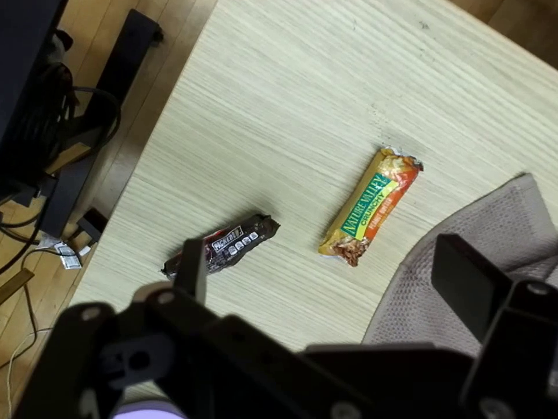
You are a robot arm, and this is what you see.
- For my lab report, what is the width of the Nature Valley Crunchy bar at (x=370, y=206)? Use a full sentence.
- The real width of the Nature Valley Crunchy bar at (x=370, y=206) is roughly 4.1 centimetres.
- Looking at this picture, how long is the Nature Valley Crunchy bar at (x=370, y=206)? Use a full sentence.
- At its longest, the Nature Valley Crunchy bar at (x=370, y=206) measures roughly 12.0 centimetres.
- So how far away from us is the dark-wrapped bar at (x=236, y=242) in this picture? Use a full sentence.
- The camera sees the dark-wrapped bar at (x=236, y=242) at a depth of 41.5 centimetres.
